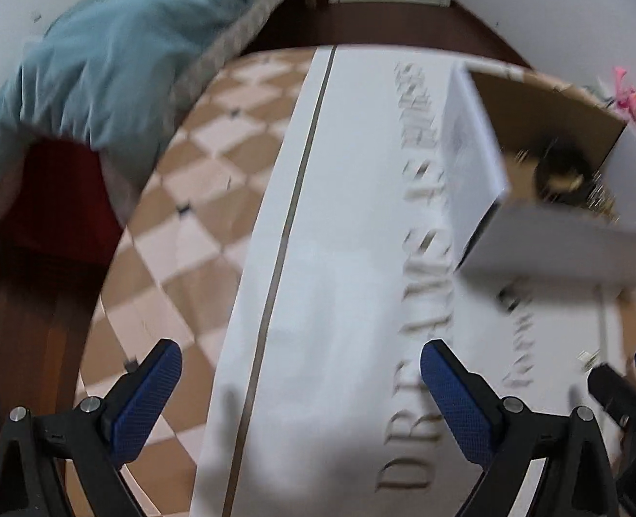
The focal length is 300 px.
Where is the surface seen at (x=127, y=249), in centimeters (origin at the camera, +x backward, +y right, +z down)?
(-19.8, -14.7, -0.7)

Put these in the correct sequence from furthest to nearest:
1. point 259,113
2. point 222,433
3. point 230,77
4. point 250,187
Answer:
point 230,77 > point 259,113 > point 250,187 > point 222,433

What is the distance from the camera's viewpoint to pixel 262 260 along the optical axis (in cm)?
17.9

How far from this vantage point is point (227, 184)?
213 millimetres

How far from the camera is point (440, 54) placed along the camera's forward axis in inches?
11.13

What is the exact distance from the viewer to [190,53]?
0.309 meters

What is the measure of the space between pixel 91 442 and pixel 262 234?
6.13 inches

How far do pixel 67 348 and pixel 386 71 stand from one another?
99.6 centimetres

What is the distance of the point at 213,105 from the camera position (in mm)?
272

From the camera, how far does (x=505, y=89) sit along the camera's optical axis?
152 mm

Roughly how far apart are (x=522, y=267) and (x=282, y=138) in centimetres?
19.9

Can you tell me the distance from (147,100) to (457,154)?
29.3cm

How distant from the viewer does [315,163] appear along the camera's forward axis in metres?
0.211

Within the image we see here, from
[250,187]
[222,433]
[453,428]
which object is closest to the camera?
[453,428]

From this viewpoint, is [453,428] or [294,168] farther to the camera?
[294,168]

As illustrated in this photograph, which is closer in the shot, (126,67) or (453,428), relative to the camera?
(453,428)

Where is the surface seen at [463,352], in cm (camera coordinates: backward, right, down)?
(-14.0, 7.9, 5.0)

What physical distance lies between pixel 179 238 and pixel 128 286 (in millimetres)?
52

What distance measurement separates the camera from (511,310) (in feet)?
0.479

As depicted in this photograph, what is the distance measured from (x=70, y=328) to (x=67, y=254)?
31.2cm

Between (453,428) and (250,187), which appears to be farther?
(250,187)

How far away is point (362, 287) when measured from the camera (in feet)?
0.540

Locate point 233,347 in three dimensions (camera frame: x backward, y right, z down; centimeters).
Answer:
(-15.6, -4.7, 5.0)
